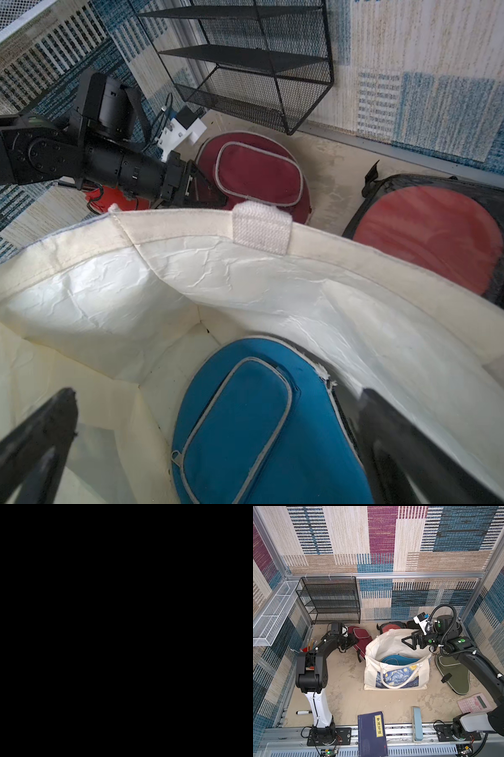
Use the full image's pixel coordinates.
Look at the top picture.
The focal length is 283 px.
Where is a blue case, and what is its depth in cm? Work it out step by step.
Position in the image: (254, 418)
Edges: (176, 420), (343, 420)
Size in the image = 343 - 176 = 167 px
Actual size ≈ 19.3 cm
Distance from the camera = focal length * actual size / size in the image = 283 * 19.3 / 167 = 32.7 cm
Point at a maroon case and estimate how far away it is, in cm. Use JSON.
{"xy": [258, 175], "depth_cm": 48.6}
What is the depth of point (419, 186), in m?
0.396
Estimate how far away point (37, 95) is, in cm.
58.7
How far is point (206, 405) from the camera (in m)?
0.345
